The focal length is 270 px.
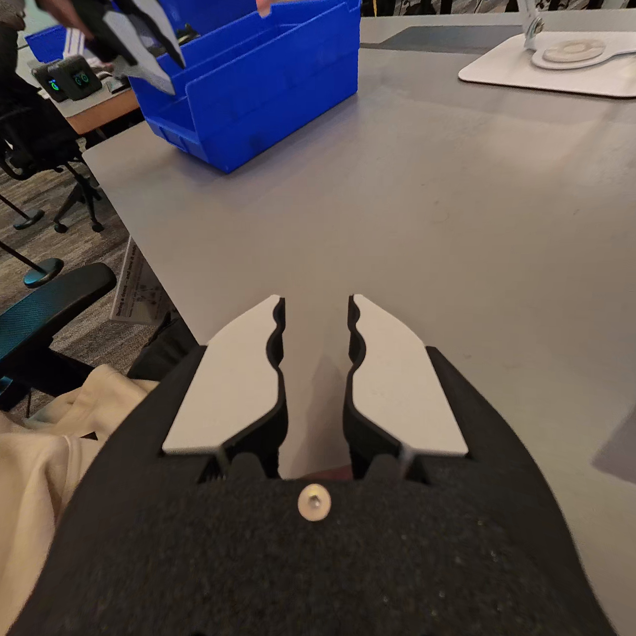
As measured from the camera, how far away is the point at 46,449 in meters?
0.217

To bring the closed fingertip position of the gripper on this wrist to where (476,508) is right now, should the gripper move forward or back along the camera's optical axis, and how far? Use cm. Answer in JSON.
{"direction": "back", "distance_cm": 9.1}

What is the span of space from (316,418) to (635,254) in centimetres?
24.5

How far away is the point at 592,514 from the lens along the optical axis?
0.120 m

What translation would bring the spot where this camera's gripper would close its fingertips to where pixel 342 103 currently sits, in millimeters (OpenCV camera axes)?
(39, -331, 280)

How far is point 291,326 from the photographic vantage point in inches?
8.30

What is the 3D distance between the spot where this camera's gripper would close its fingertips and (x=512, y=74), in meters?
0.455

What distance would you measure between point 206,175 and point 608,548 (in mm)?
496

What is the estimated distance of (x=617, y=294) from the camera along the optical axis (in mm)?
172

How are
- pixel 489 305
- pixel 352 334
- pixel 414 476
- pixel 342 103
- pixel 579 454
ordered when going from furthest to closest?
pixel 342 103 → pixel 489 305 → pixel 579 454 → pixel 352 334 → pixel 414 476

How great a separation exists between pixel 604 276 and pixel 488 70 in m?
0.372

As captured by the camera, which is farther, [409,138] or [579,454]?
[409,138]

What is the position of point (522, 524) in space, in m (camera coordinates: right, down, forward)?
(0.038, 0.039, 0.050)

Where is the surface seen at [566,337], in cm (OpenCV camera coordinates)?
(15.2, 1.2, 16.4)

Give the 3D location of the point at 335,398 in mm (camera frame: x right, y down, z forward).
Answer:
(11, 52, 173)

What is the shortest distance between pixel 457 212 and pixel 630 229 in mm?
116

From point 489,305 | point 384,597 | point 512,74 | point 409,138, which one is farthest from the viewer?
point 512,74

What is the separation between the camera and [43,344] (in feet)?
1.206

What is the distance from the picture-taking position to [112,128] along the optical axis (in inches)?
24.87

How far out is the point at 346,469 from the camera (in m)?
0.150

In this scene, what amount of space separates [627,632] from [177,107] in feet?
2.220

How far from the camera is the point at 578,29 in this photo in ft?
1.284

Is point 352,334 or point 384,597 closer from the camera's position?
point 384,597

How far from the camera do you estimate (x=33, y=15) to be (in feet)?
8.825

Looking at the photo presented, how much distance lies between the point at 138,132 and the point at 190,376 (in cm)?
70.0

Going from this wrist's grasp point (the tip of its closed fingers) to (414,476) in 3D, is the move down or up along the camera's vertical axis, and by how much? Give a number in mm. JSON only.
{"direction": "down", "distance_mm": 48}

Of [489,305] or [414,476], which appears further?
[489,305]
